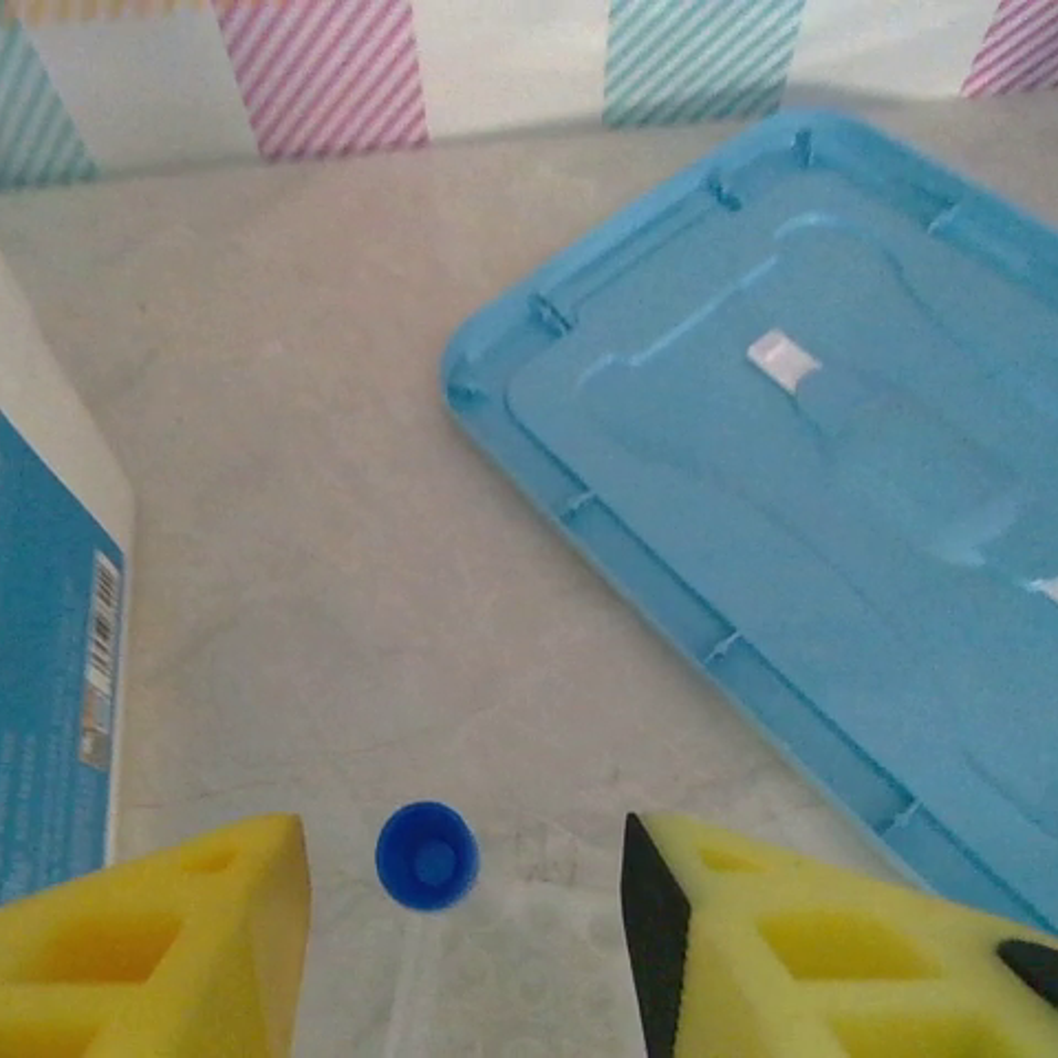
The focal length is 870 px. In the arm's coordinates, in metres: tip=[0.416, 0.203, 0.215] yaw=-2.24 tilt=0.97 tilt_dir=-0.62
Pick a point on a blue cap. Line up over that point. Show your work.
Blue cap: pixel (424, 851)
Spot straight below the gripper: (484, 902)
Offset right in the image ≈ -0.008 m
Offset up in the image ≈ 0.007 m
Image right, in the arm's axes = (cos(yaw), sin(yaw)) = (cos(-2.24), sin(-2.24)) = (-0.620, -0.784)
Image up, in the arm's axes = (-sin(yaw), cos(yaw)) = (0.784, -0.620)
Move = offset right × image right + offset up × image up = -0.008 × (-0.620, -0.784) + 0.007 × (0.784, -0.620) = (0.010, 0.002) m
New position = tip + move = (0.416, 0.203) + (0.010, 0.002) = (0.426, 0.205) m
Length of the move = √(0.010² + 0.002²) = 0.010 m
Lined up to begin with (within 0.02 m)? 0.010 < 0.02, so yes
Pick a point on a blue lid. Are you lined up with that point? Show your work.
Blue lid: pixel (860, 508)
Spot straight below the gripper: (484, 902)
Offset right in the image ≈ 0.136 m
Offset up in the image ≈ 0.150 m
Image right, in the arm's axes = (cos(yaw), sin(yaw)) = (cos(-2.24), sin(-2.24)) = (-0.620, -0.784)
Image up, in the arm's axes = (-sin(yaw), cos(yaw)) = (0.784, -0.620)
Move = offset right × image right + offset up × image up = 0.136 × (-0.620, -0.784) + 0.150 × (0.784, -0.620) = (0.033, -0.200) m
New position = tip + move = (0.416, 0.203) + (0.033, -0.200) = (0.449, 0.003) m
Length of the move = √(0.033² + (-0.200)²) = 0.203 m
Lined up (within 0.02 m)? 0.203 ≥ 0.02, so no
